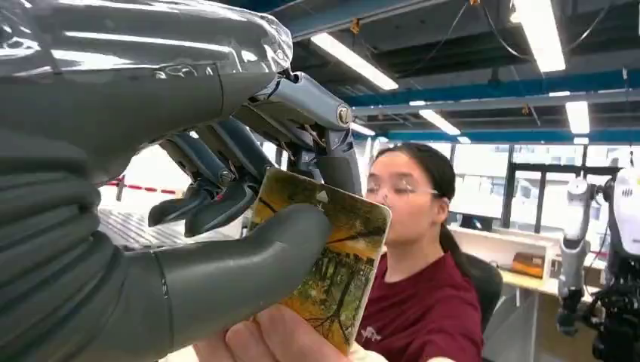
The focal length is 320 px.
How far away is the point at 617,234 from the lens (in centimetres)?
125.5

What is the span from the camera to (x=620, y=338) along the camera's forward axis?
1268mm

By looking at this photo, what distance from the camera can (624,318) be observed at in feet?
4.14

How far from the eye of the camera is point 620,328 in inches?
49.83

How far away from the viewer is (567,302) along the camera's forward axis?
1.43 metres
